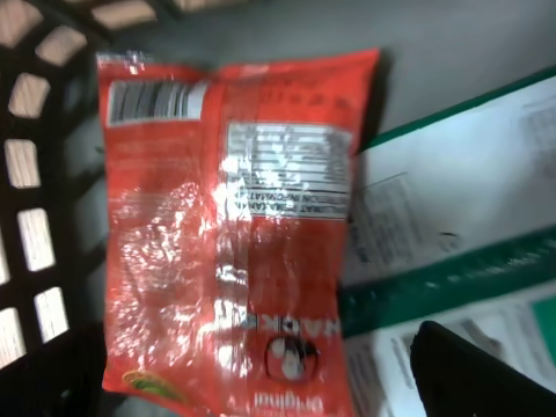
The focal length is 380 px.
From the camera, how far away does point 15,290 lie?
0.143m

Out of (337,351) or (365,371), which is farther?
(365,371)

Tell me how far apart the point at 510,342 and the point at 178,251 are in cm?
12.4

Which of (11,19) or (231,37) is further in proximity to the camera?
(231,37)

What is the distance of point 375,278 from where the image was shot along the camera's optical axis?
0.149 metres

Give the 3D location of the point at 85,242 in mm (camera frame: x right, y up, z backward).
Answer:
(-93, -16, -175)

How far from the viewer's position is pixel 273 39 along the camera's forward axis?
14.7 centimetres

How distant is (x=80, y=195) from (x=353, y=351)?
0.141 m

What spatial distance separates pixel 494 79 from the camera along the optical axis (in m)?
0.142

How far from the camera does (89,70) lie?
0.521 ft

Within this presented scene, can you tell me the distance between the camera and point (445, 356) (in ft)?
0.271

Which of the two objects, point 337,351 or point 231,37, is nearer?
point 337,351

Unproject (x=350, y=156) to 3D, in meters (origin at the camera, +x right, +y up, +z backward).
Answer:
(0.024, 0.017, -0.128)

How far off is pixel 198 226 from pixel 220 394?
0.058 metres

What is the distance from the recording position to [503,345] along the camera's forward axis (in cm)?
14.2

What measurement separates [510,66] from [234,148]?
105 millimetres

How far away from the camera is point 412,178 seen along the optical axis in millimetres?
142
